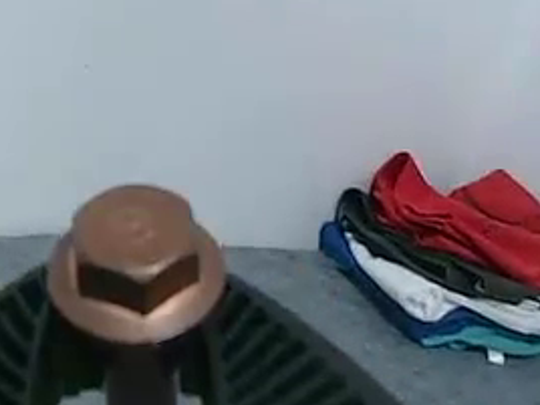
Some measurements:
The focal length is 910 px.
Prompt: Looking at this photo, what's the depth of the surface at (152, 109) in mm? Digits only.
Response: 641

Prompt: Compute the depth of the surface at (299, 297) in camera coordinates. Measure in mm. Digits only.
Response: 713

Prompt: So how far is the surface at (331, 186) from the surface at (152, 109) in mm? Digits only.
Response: 206

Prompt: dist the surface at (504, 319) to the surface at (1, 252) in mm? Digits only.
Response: 386

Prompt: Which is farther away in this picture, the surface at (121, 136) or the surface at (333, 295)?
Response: surface at (333, 295)

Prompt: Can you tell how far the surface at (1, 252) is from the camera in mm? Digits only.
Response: 590

